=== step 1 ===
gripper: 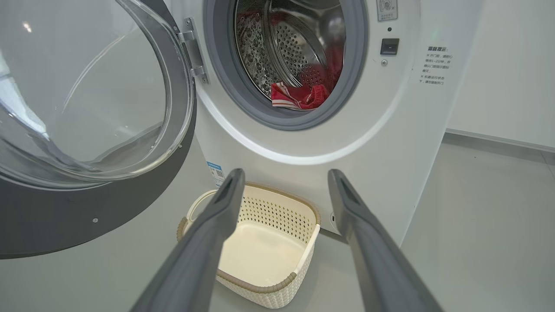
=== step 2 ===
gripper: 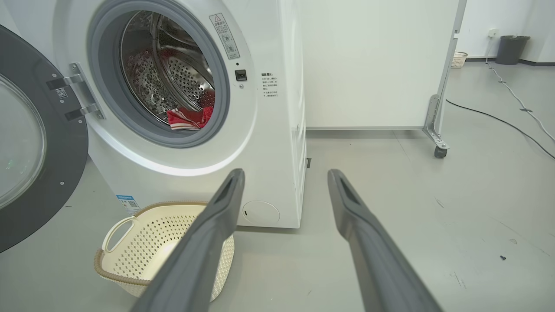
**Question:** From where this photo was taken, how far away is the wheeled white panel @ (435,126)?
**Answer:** About 96.0 cm

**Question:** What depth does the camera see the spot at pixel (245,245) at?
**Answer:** About 62.1 cm

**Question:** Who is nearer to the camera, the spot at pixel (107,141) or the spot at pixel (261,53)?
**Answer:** The spot at pixel (261,53)

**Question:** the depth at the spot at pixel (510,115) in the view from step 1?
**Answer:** About 66.8 cm

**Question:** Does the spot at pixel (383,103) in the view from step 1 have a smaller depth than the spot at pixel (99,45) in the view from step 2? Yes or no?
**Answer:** Yes

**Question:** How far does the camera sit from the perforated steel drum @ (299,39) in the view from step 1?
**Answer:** About 67.6 cm

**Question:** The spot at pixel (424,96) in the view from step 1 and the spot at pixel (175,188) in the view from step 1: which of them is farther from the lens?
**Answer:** The spot at pixel (175,188) in the view from step 1

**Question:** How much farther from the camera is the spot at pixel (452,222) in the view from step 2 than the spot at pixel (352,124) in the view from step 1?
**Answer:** 24.3 cm

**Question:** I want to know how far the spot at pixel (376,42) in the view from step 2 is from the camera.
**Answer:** About 80.8 cm

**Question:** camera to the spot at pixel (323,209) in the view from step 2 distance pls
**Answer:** About 71.2 cm

